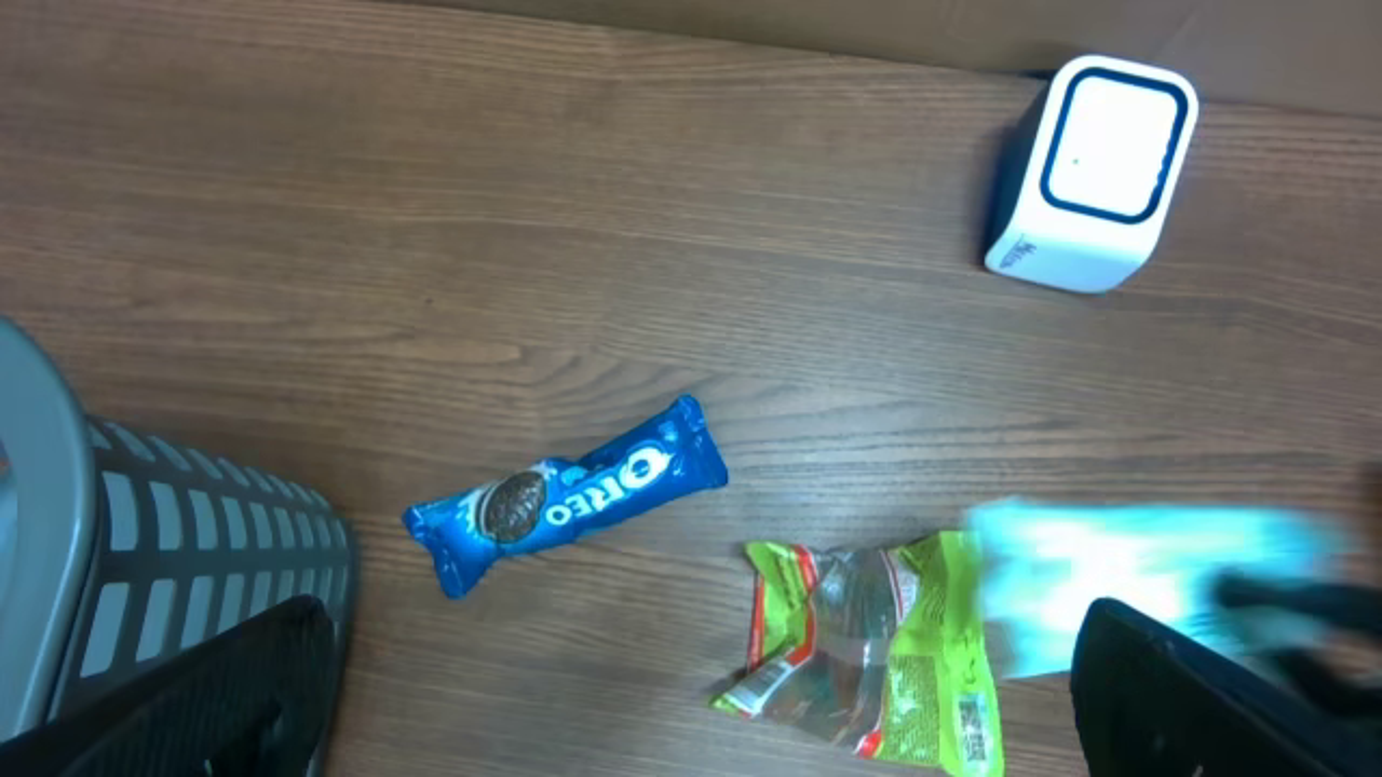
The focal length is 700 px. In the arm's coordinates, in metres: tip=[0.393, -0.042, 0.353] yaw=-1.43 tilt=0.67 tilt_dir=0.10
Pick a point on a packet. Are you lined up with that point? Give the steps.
Packet: at (558, 499)
Going straight down, the gripper lands at: (673, 565)
Offset right in the image ≈ -0.070 m
Offset up in the image ≈ 0.038 m
Image right, in the arm's axes = (cos(yaw), sin(yaw)) = (cos(-1.43), sin(-1.43)) = (0.140, -0.990)
Image up, in the arm's axes = (-sin(yaw), cos(yaw)) = (0.990, 0.140)
Move = offset right * image right + offset up * image up = -0.070 * (0.140, -0.990) + 0.038 * (0.990, 0.140) = (0.028, 0.075) m
Target = tip + move = (0.393, -0.042) + (0.028, 0.075) = (0.421, 0.033) m
Length of the move = sqrt(0.028^2 + 0.075^2) = 0.080 m
Lined up (within 0.02 m)? 0.080 >= 0.02, so no
